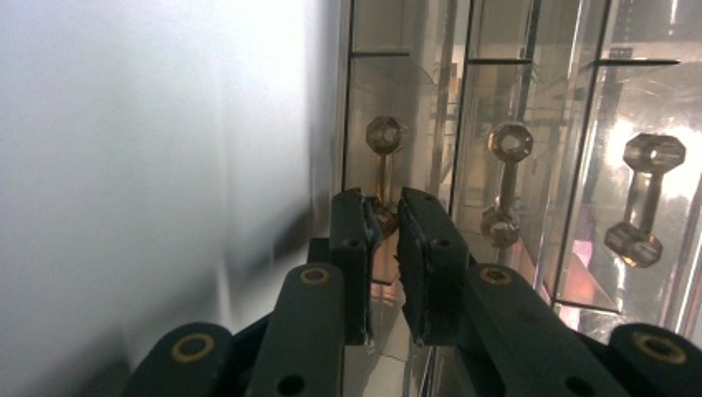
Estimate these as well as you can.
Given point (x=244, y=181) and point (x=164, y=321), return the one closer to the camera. Point (x=164, y=321)
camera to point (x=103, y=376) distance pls Approx. 2.0 in
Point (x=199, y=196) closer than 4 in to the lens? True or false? True
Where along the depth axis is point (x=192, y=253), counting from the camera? Approx. 2.6 in
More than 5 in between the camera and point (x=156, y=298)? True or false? False
